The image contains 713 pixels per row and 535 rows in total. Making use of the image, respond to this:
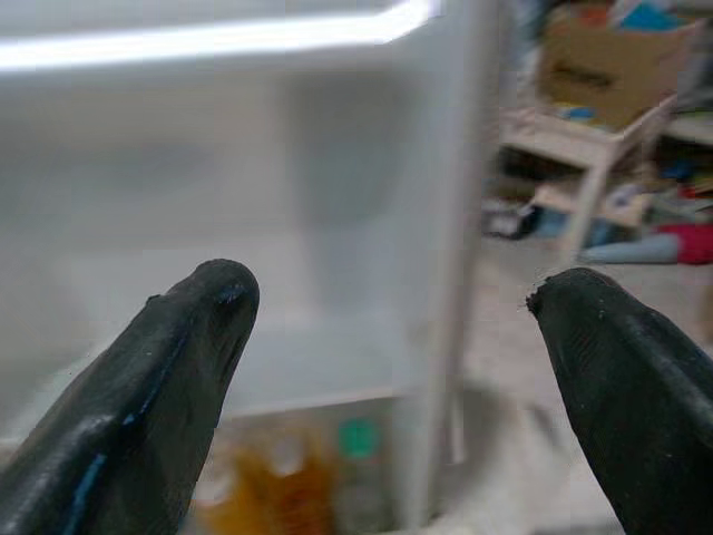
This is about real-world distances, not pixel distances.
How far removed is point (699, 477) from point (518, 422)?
969 millimetres

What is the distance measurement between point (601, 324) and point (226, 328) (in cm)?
6.9

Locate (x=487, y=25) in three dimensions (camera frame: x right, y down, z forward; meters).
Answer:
(0.053, -0.095, 0.179)

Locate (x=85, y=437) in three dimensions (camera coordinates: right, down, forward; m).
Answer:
(-0.033, 0.021, 0.055)

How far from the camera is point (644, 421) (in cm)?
6.7

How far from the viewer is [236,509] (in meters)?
0.437

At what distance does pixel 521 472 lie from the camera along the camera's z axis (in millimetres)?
860

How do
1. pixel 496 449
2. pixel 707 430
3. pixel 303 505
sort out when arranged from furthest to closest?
pixel 496 449 > pixel 303 505 > pixel 707 430

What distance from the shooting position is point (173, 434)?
0.219ft

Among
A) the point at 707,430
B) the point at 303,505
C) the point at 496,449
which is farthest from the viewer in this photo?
the point at 496,449

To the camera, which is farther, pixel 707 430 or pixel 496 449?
pixel 496 449

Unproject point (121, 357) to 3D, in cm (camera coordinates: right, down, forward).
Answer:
(-3.3, 1.3, 6.3)

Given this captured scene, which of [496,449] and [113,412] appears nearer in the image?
[113,412]

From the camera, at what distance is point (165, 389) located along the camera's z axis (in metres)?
0.063

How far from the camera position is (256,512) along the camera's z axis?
1.449ft

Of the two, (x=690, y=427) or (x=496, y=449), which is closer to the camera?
(x=690, y=427)

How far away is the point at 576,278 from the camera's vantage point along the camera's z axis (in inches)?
3.61

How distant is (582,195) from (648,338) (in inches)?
49.06

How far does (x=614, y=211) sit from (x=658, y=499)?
1324mm

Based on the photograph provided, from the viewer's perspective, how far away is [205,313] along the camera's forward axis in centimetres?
7.8

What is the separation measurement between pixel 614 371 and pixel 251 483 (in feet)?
1.407

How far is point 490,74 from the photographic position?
191mm

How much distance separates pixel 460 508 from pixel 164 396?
0.896 metres
